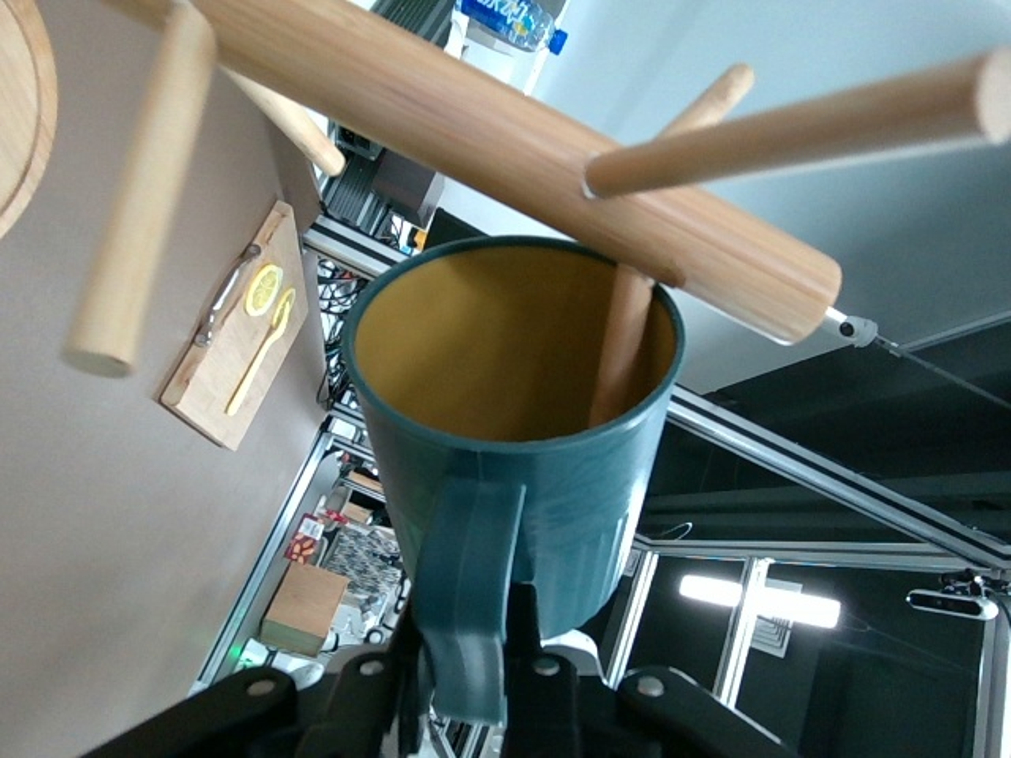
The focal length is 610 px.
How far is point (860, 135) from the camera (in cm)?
8.1
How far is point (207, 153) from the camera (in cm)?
44.3
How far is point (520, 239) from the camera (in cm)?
17.7
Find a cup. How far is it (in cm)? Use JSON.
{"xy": [523, 458], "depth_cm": 11.9}
